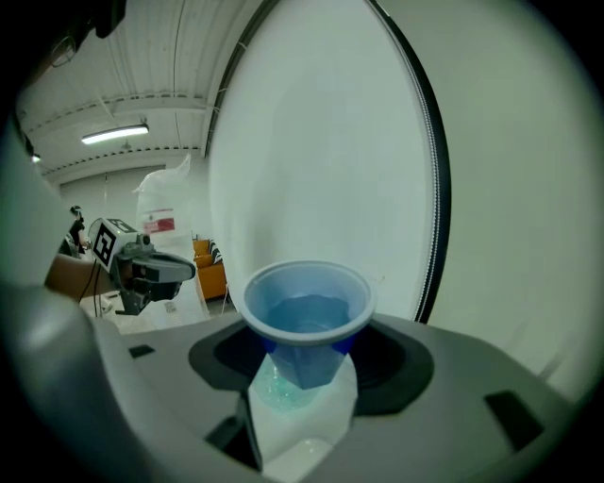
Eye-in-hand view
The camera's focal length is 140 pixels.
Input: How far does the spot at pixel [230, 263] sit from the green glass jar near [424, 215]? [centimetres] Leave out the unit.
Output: green glass jar not visible
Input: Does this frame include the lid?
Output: no
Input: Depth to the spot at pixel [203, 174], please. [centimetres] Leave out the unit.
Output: 266.1
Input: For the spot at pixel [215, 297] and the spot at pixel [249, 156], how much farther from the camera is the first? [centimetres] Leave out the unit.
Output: 101.5
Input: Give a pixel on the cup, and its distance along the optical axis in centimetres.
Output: [308, 316], 11.9 centimetres
